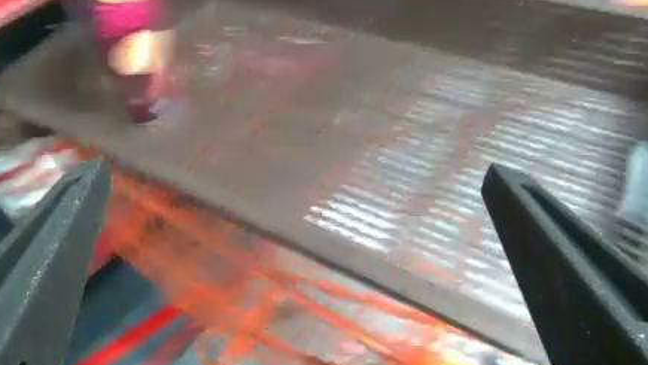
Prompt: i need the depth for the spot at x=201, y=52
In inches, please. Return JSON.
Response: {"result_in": 22.1}

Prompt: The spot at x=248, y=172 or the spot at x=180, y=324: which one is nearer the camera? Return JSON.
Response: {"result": "spot at x=248, y=172"}

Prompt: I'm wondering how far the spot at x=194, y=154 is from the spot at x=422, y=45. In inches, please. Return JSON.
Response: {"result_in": 11.1}

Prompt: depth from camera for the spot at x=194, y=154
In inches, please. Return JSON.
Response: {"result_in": 18.5}

